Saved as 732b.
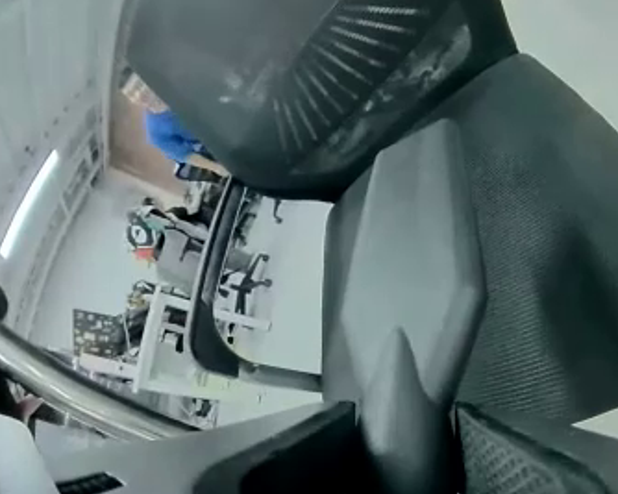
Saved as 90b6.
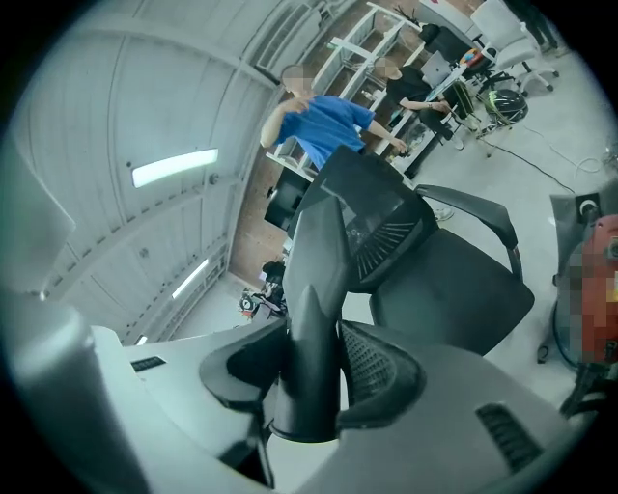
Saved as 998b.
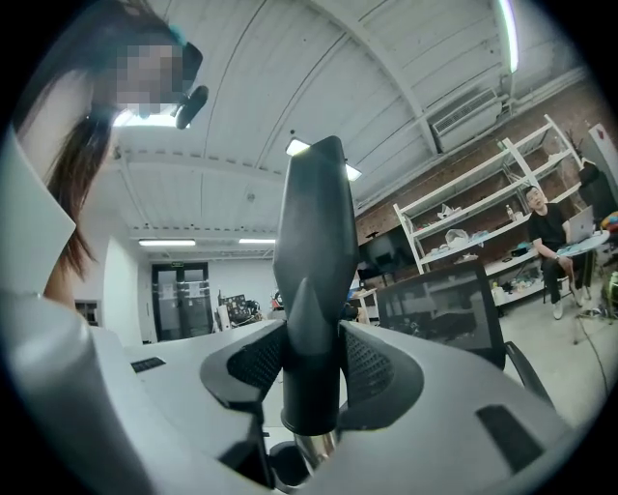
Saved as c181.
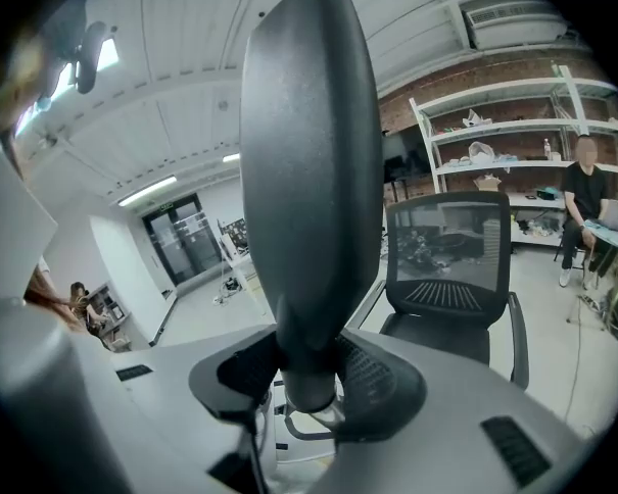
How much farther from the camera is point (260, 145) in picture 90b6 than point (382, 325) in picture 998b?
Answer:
2065 millimeters
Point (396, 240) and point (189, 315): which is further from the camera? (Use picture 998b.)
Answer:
point (189, 315)
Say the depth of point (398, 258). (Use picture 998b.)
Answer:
2473 millimeters
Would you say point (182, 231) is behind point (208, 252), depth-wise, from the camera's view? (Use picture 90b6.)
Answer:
no
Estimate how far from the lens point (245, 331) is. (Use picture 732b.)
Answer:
2646 millimeters
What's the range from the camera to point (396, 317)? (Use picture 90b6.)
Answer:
502 millimeters
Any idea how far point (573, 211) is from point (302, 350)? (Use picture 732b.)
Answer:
1654 millimeters
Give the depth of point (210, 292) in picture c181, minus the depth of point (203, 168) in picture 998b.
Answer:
1937 millimeters
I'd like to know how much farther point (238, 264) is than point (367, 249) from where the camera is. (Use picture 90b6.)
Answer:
4535 millimeters
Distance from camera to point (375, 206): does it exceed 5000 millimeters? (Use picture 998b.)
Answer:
no
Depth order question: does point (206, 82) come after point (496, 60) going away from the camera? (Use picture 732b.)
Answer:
yes
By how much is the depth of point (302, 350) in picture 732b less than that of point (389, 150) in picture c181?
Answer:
535 millimeters
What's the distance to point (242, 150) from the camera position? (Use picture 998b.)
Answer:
1693 millimeters
